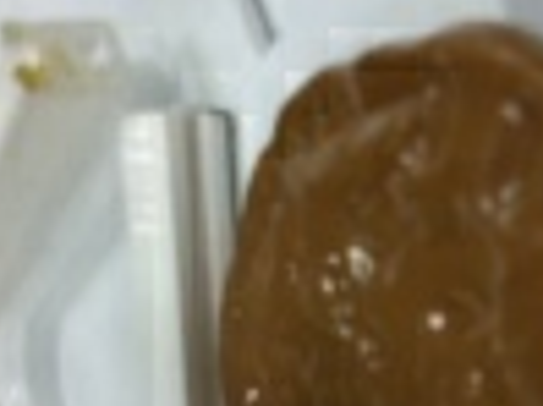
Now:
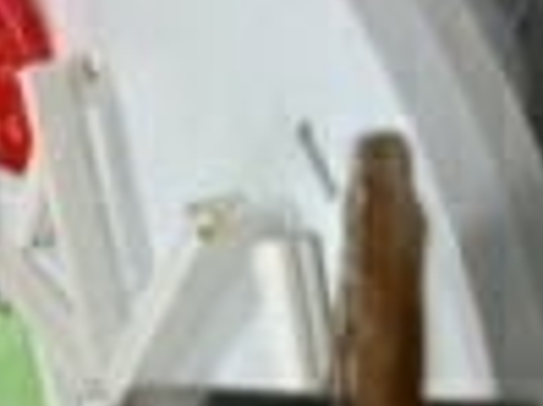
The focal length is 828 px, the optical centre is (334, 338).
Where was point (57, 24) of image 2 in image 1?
out of view
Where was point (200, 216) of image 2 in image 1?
[24, 50]
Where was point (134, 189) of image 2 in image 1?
out of view
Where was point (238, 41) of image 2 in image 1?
out of view
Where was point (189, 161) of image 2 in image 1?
out of view
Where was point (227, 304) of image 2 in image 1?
[82, 219]
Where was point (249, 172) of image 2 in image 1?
[131, 1]
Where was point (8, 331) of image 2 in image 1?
out of view
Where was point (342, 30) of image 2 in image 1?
out of view
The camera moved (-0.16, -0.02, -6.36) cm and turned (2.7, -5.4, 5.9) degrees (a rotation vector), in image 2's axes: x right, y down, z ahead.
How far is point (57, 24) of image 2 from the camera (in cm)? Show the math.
Same point in image 1: out of view, so can't triangulate
Estimated depth ≈ 23.2 cm
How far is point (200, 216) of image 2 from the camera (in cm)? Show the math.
Same point in image 1: (24, 50)
Lens distortion: too large to triangulate
Estimated depth ≈ 15.8 cm
